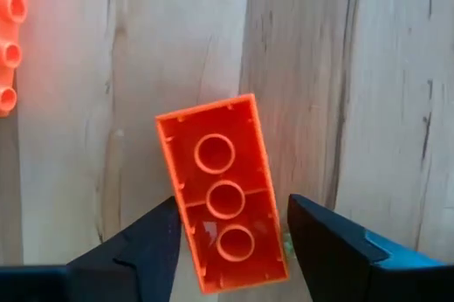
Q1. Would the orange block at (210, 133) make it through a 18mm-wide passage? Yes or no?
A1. no

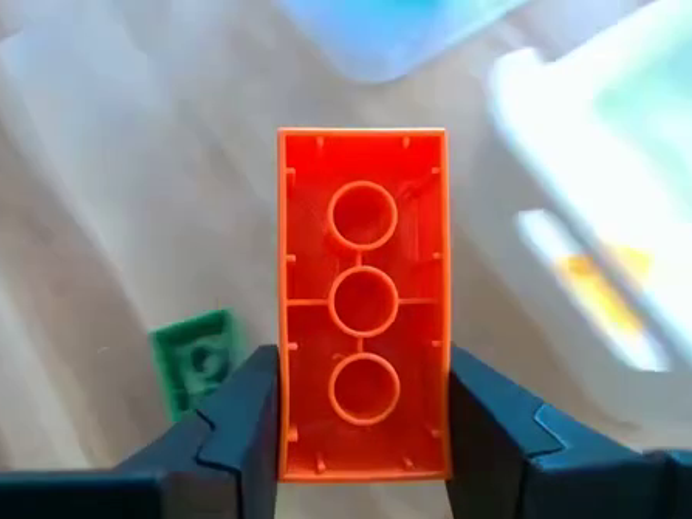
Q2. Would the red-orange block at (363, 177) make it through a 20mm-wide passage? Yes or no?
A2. no

